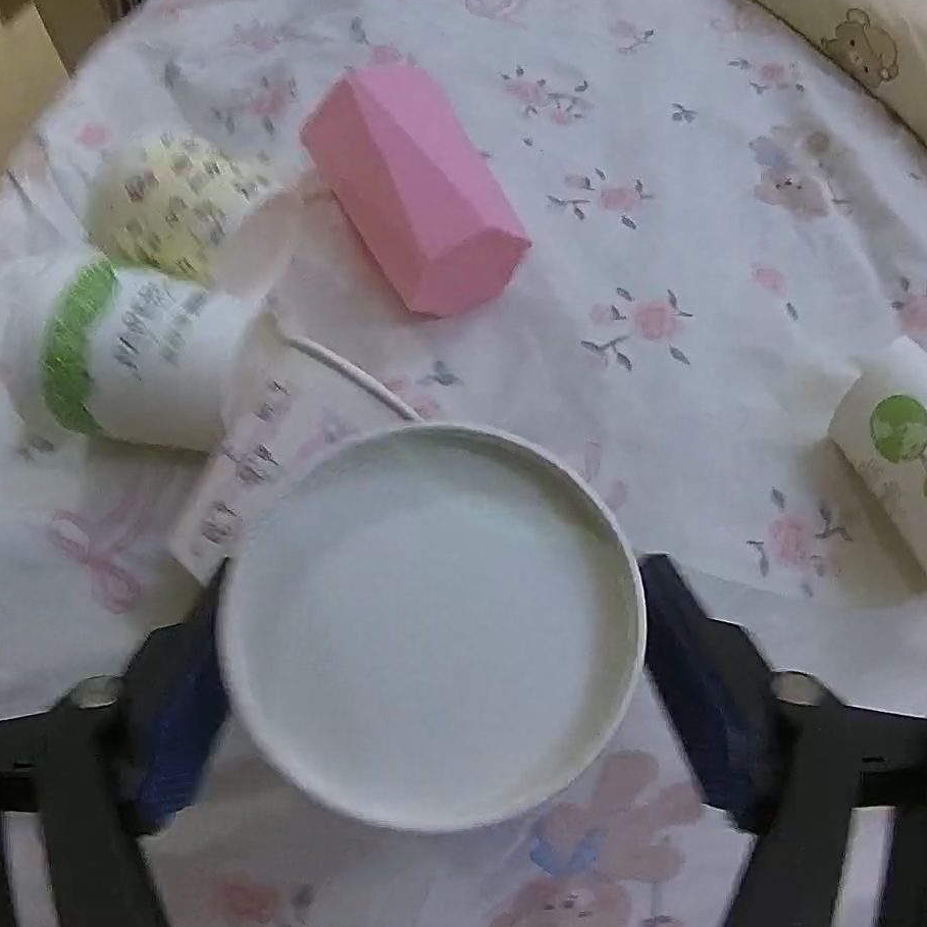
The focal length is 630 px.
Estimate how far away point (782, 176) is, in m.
0.29
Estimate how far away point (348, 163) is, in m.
0.23
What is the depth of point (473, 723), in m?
0.07
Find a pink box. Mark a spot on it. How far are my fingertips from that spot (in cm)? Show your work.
Where the fingertips would meet: at (449, 576), depth ≈ 12.9 cm
Pink box: at (388, 142), depth ≈ 22.1 cm
Forward = object depth − fingertip depth = 22.1 − 12.9 = 9.2 cm
Right of the fingertips ≈ -2.2 cm
Down from the fingertips ≈ -13.5 cm
Total distance = √(forward² + right² + down²) = √(9.2² + (-2.2)² + (-13.5)²) = 16.5 cm
